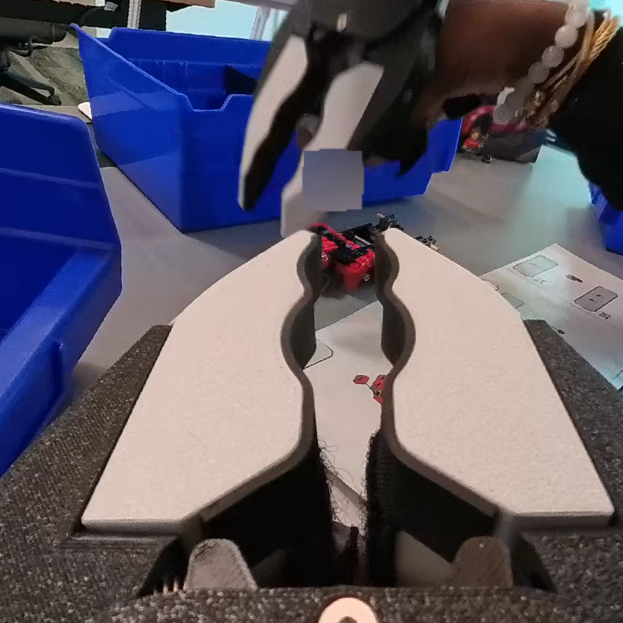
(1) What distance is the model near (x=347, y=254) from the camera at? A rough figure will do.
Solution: 34 cm
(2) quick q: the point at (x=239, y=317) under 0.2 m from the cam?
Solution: Yes
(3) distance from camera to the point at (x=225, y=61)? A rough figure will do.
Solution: 52 cm
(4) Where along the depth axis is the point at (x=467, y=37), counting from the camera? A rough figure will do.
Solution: 25 cm
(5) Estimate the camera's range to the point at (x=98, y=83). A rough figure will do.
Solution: 43 cm
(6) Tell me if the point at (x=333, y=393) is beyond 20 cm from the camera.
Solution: Yes
